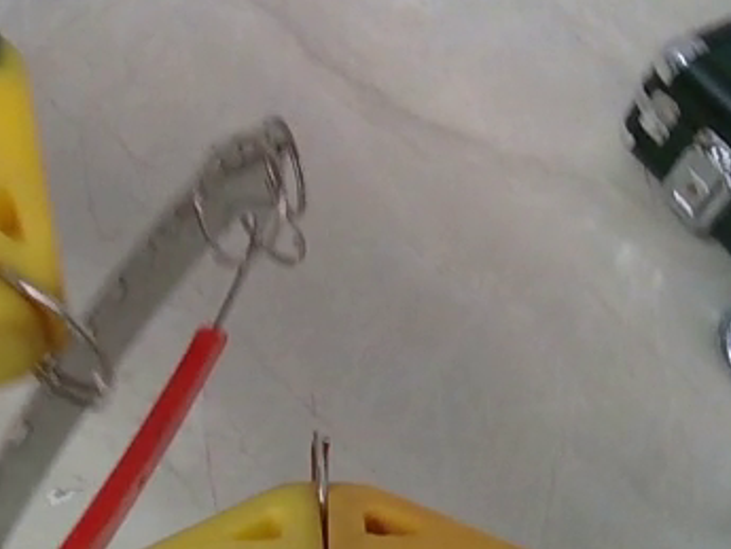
Which lies at the greater depth: the surface at (528, 361) or the surface at (471, 149)?
The surface at (471, 149).
Now find how far the surface at (363, 147) is from the surface at (333, 234). (Unit: meters)
0.050m.
The surface at (278, 30) is how far from the camera? (Unit: meters)
0.411m.
Let me know the depth of the surface at (325, 359). (Unit: meters)
0.321m.
depth from camera for the surface at (333, 234)
(Unit: meters)
0.351m.
How far away does the surface at (689, 511) sit from the point where this was shot? (Unit: meters)
0.308m.
Estimate the real-world distance between the surface at (528, 361) and the surface at (471, 149). (Unit: meters)
0.107m.
What's the distance from my viewpoint to the surface at (363, 147)? (Unit: meters)
0.378m.
